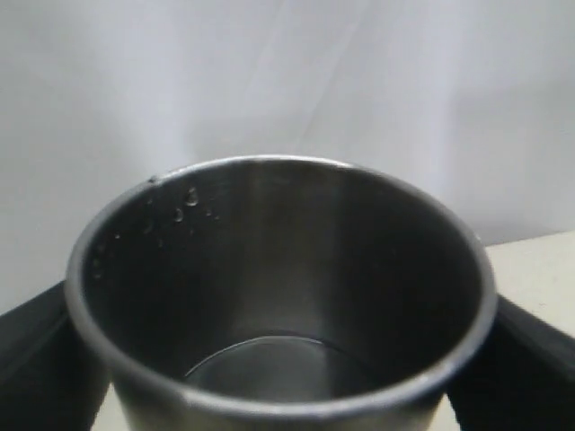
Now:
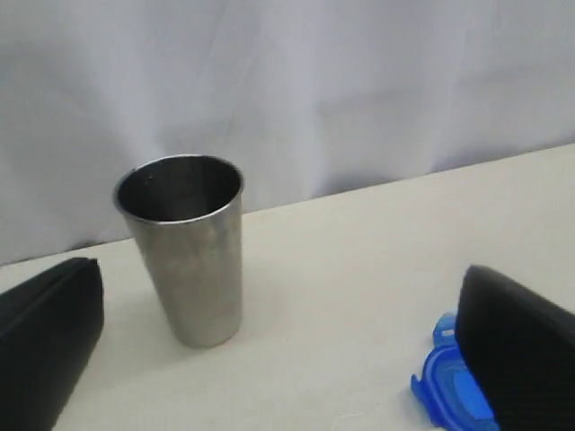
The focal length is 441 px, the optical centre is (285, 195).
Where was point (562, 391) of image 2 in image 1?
on the gripper
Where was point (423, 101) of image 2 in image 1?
out of view
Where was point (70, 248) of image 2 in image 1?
hidden
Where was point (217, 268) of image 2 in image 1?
out of view
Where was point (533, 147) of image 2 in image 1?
out of view
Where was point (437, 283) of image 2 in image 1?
out of view
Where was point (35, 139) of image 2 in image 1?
out of view
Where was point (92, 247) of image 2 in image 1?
hidden
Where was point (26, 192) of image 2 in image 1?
out of view
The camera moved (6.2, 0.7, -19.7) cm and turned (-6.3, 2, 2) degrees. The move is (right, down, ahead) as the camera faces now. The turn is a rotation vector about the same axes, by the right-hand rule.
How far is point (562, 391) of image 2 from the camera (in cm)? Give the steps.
In image 1: it moves with the camera, so can't triangulate
Depth ≈ 7.0 cm
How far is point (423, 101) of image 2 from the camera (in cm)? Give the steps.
In image 1: out of view, so can't triangulate
Depth ≈ 53.5 cm
